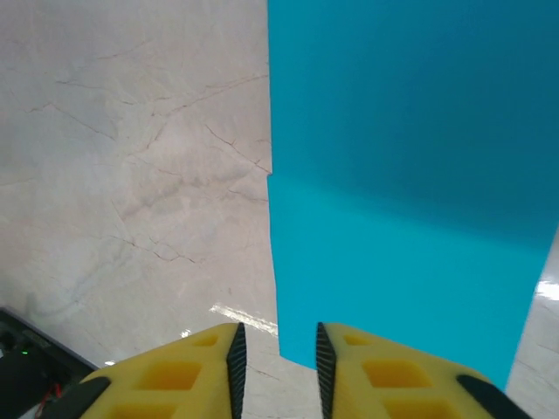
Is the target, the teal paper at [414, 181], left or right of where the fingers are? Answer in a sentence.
The answer is right.
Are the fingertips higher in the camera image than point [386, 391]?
Yes.
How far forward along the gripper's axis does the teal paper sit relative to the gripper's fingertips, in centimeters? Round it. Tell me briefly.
4 cm.
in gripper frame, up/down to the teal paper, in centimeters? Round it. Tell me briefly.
About 3 cm up.
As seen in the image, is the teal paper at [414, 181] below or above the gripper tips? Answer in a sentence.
The teal paper at [414, 181] appears above the gripper tips in the image.
